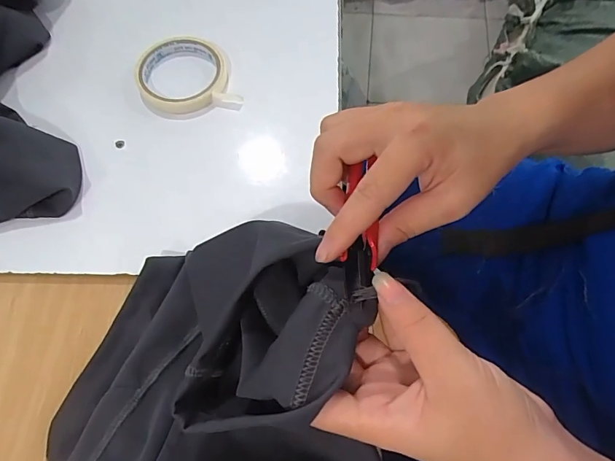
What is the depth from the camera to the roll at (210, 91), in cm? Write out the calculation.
Opposite edges: (141, 97), (242, 97)
Physical size parallel to the image plane ≈ 10.3 cm
Apparent size = 242 - 141 = 101 px
Focal length ≈ 410 px
Distance = focal length * physical size / apparent size = 410 * 10.3 / 101 = 41.8 cm
